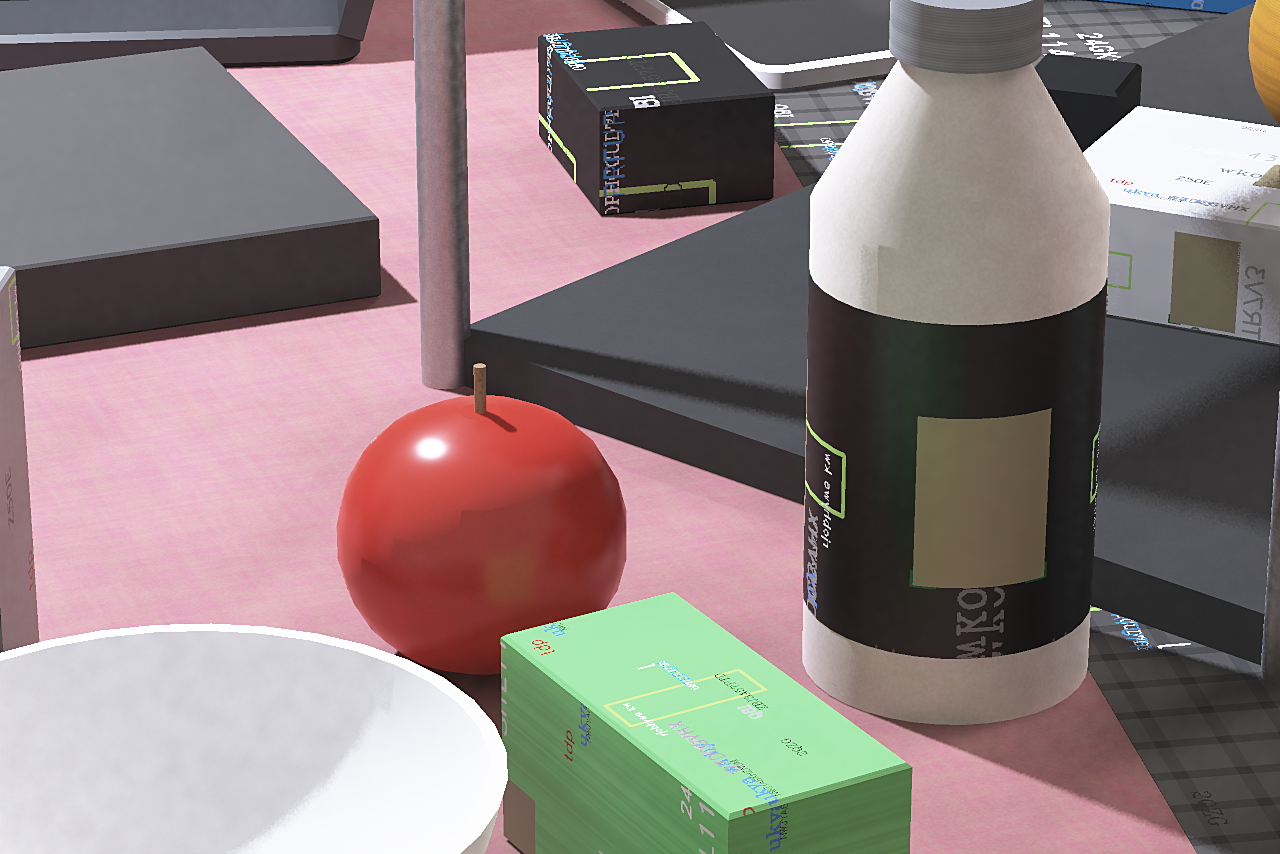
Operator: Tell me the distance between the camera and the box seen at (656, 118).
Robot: 108.5 cm
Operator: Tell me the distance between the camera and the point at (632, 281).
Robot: 101.5 cm
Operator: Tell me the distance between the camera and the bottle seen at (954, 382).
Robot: 79.1 cm
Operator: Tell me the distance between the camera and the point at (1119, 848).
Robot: 77.4 cm
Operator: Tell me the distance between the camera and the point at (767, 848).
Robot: 70.3 cm
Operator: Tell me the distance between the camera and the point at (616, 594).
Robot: 87.7 cm
